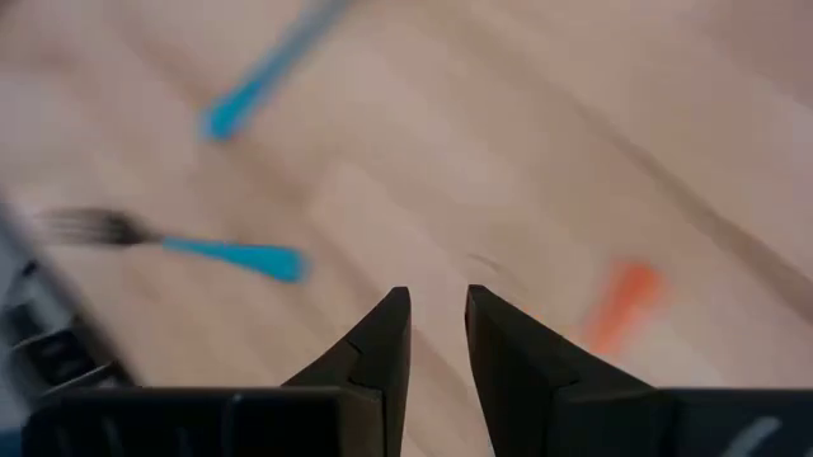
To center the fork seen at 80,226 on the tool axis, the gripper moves 25.3 cm left and 4.9 cm down.
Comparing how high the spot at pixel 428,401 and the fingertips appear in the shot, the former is lower.
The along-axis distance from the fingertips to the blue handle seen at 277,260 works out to 12.4 cm.
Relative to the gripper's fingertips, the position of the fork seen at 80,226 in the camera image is higher.
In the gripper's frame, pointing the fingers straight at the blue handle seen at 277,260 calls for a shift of 8.5 cm left and 4.6 cm down.
